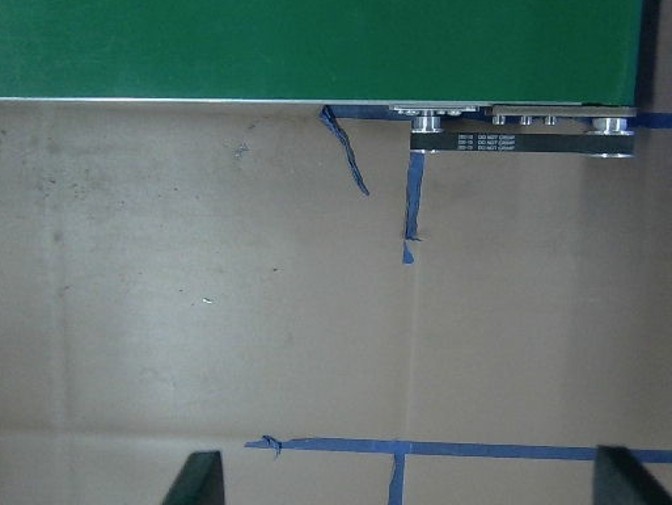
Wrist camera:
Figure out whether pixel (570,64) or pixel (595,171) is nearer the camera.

pixel (570,64)

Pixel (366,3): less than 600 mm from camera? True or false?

True

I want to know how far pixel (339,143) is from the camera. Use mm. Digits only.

408

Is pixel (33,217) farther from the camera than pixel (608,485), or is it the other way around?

pixel (33,217)

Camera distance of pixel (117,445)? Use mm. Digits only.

462

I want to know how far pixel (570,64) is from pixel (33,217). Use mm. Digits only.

360

